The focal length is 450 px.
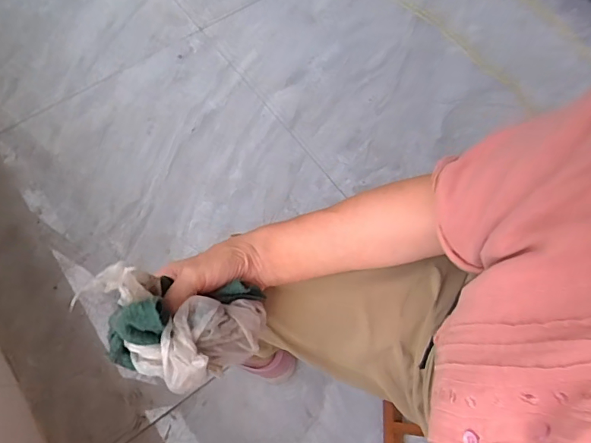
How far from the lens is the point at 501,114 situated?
1.144 meters

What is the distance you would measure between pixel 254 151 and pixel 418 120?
1.421 feet

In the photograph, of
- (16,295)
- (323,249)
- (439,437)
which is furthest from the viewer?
(16,295)

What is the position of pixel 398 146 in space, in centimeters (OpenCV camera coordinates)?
(26.3, -19.3, 114.0)

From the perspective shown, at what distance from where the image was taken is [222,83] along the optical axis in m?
1.197

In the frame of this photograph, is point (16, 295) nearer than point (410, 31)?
Yes

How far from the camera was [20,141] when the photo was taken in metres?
1.149

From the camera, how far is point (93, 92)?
1184 mm

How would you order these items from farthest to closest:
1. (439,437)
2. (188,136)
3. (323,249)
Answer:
(188,136) → (323,249) → (439,437)

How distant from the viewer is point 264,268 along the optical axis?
0.437 meters

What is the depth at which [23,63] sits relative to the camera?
1.228m

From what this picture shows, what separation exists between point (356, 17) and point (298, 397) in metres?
1.024

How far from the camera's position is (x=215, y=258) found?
1.359 ft

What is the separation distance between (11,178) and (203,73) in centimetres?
55.1

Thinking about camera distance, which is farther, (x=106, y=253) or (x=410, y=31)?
(x=410, y=31)

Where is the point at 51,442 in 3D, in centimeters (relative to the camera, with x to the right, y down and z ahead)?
(-48.1, 43.6, 87.8)

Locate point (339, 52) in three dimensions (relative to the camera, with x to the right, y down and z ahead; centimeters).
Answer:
(12.3, -46.9, 123.5)

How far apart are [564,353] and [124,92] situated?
119.0cm

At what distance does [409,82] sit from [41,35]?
102.1cm

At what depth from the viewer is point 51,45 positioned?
4.060 feet

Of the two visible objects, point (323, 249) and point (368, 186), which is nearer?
point (323, 249)

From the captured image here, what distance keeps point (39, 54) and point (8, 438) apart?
98.3 centimetres

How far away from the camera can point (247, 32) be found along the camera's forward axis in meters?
1.253
